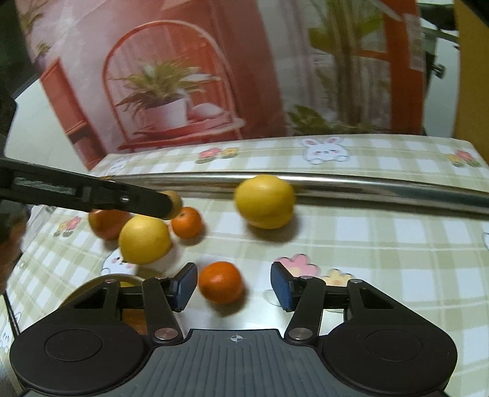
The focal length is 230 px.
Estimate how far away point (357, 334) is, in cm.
5.2
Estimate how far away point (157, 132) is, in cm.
66.1
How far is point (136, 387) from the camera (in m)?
0.036
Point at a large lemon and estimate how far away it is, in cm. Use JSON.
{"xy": [263, 199], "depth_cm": 20.9}
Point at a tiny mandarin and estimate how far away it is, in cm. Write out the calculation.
Location: (221, 285)
Edges: (214, 262), (226, 304)
Span in pixels = sqrt((226 - 214)^2 + (304 - 262)^2) = 44 px
Real span: about 3.6 cm
Depth = focal length * real span / span in pixels = 230 * 3.6 / 44 = 18.8 cm
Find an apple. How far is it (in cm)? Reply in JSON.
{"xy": [107, 223], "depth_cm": 27.2}
